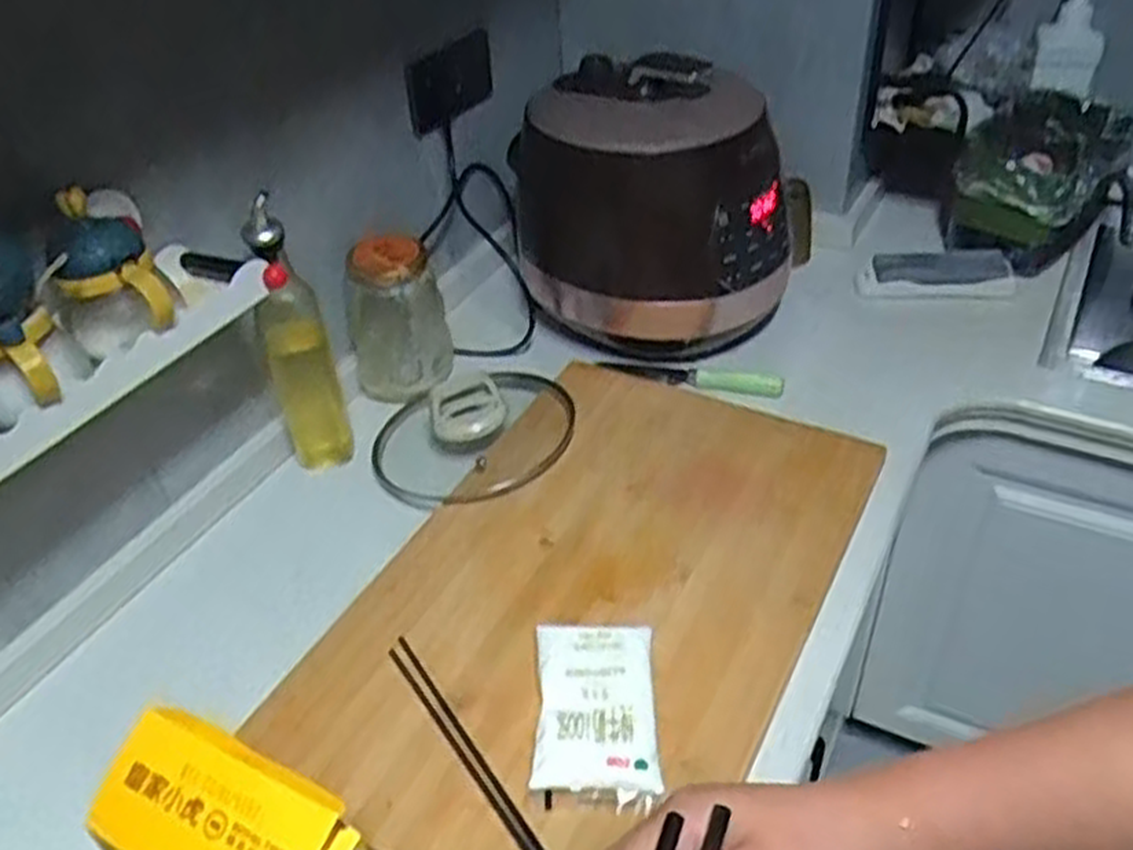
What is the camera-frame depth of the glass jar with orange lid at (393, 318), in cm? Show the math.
Edge pixels: (374, 234), (410, 399)
Real span across the line of sight ≈ 18.2 cm
Span in the image = sqrt((410 - 374)^2 + (399 - 234)^2) = 169 px
Focal length ≈ 940 px
Distance = focal length * real span / span in the image = 940 * 18.2 / 169 = 101.2 cm
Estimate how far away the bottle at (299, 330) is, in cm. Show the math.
Edge pixels: (256, 195), (336, 466)
Real span across the line of sight ≈ 26.7 cm
Span in the image = sqrt((336 - 256)^2 + (466 - 195)^2) = 283 px
Distance = focal length * real span / span in the image = 940 * 26.7 / 283 = 88.7 cm
